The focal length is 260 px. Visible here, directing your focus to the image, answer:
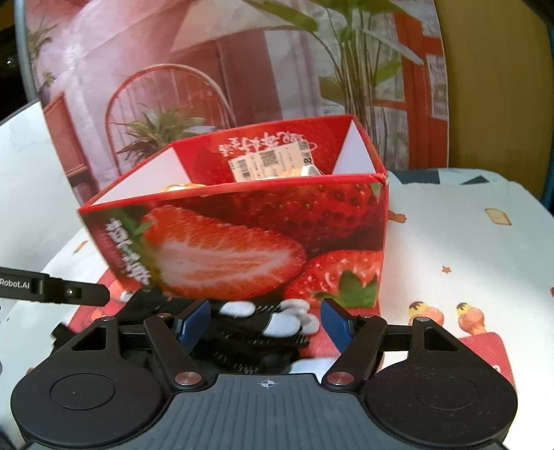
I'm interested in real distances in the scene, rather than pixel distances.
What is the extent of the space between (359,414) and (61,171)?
4.305ft

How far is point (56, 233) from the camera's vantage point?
940 mm

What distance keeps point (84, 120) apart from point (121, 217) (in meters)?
0.69

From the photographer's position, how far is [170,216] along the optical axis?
203mm

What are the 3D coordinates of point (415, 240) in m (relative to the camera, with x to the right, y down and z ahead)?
(0.182, -0.004, 0.277)

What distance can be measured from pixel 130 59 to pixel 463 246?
0.80m

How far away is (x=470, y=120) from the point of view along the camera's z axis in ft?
1.30

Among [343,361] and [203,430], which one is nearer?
[203,430]

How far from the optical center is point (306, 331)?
0.21 meters

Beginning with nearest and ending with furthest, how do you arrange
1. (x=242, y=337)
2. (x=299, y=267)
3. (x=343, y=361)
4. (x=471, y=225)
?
1. (x=343, y=361)
2. (x=242, y=337)
3. (x=299, y=267)
4. (x=471, y=225)

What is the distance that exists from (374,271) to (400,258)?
95 mm

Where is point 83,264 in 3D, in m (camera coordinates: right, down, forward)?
(-0.342, 0.040, 0.399)

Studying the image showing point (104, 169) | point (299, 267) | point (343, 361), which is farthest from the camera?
point (104, 169)

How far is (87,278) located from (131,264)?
18.2 cm

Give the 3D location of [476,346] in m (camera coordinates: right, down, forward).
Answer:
(0.180, 0.088, 0.153)

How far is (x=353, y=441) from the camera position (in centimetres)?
3.7

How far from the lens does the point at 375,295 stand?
0.21 meters

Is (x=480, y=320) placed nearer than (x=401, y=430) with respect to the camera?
No

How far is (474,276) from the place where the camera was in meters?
0.21

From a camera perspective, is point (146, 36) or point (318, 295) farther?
point (146, 36)

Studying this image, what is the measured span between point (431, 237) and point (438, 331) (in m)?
0.25

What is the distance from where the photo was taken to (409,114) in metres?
0.46

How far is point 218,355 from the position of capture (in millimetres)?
170
